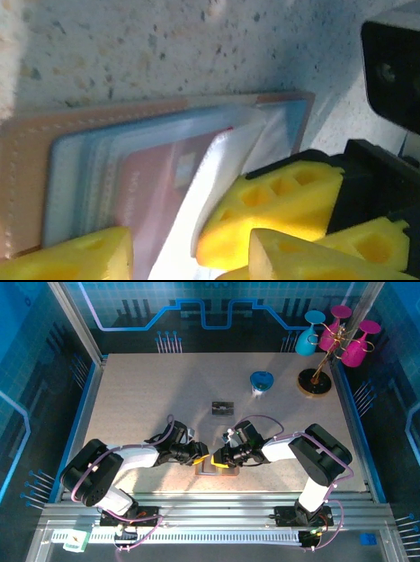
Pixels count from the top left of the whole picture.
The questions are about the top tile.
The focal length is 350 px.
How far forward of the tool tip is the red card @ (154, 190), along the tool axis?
0.018 m
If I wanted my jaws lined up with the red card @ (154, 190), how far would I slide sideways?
0.011 m left
